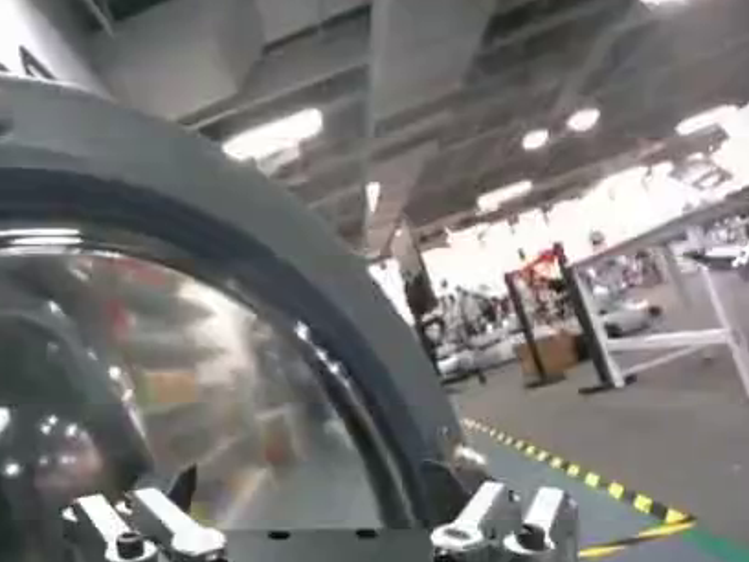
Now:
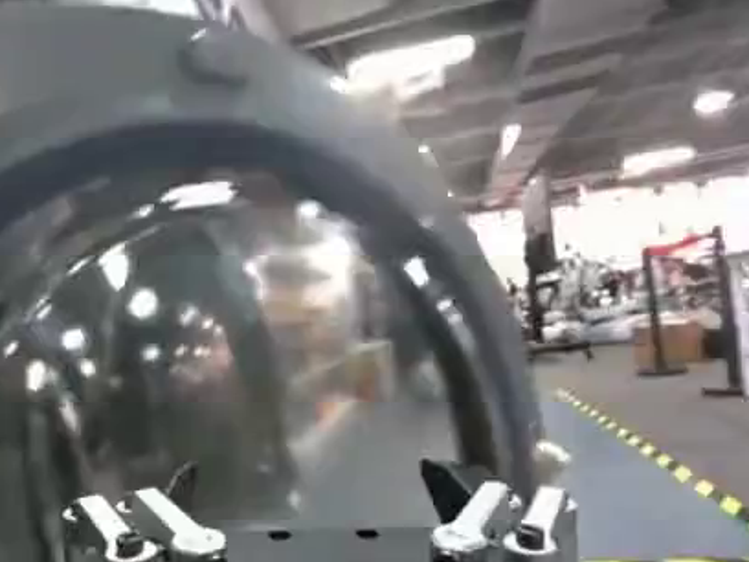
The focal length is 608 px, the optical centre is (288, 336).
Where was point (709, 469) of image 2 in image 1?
[594, 461]
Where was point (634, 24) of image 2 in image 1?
[454, 83]
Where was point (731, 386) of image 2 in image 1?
[601, 382]
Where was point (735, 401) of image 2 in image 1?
[607, 394]
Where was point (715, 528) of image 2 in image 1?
[605, 514]
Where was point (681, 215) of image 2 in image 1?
[536, 240]
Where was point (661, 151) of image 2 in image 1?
[506, 187]
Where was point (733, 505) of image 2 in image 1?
[617, 490]
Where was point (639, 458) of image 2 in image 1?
[536, 465]
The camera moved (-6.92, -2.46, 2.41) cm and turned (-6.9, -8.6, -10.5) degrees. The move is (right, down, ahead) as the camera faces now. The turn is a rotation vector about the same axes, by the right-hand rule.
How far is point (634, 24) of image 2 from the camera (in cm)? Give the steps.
Match in image 1: (454, 83)
Lens distortion: small
Without the rotation = (454, 83) rotated by (6.9, 8.6, 10.5) degrees = (628, 22)
Disparity in x = 628 − 634 = -6 px, too small to triangulate
Estimated depth ≈ 629.0 cm
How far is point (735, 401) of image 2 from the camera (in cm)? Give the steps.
Match in image 1: (607, 394)
Lens distortion: small
Without the rotation = (607, 394) rotated by (6.9, 8.6, 10.5) degrees = (718, 394)
Disparity in x = 718 − 735 = -17 px
Pixels from centre = 718 − 288 = 430 px
Depth = (focal length × move right − pixels from centre × move ahead) ÷ disparity = (608 × (-6.92) − 430 × 2.41) ÷ (-17) = (-4207.36 − 1036.3) ÷ (-17) = -5243.66 ÷ (-17) = 308.5 cm
